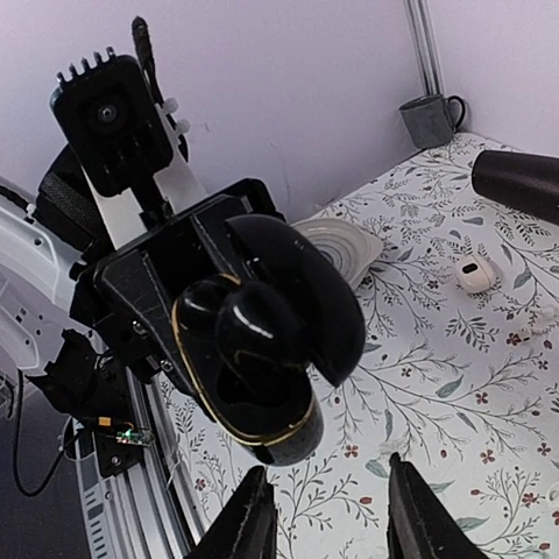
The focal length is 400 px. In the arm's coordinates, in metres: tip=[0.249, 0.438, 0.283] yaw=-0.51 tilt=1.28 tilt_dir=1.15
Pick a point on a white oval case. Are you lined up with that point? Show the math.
White oval case: pixel (478, 275)
Where the gripper would land if lowered straight down: (330, 480)
Error right in the picture ≈ 0.116 m
Error up in the picture ≈ 0.294 m
Picture right, in the arm's axes = (cos(yaw), sin(yaw)) = (cos(-0.51), sin(-0.51)) = (0.873, -0.488)
Picture up, in the arm's axes = (-sin(yaw), cos(yaw)) = (0.488, 0.873)
Move = error right × picture right + error up × picture up = 0.116 × (0.873, -0.488) + 0.294 × (0.488, 0.873) = (0.245, 0.200) m
Target = tip + move = (0.249, 0.438) + (0.245, 0.200) = (0.494, 0.638) m
Length of the move = √(0.245² + 0.200²) = 0.316 m
Lined up (within 0.02 m)? 0.316 ≥ 0.02, so no
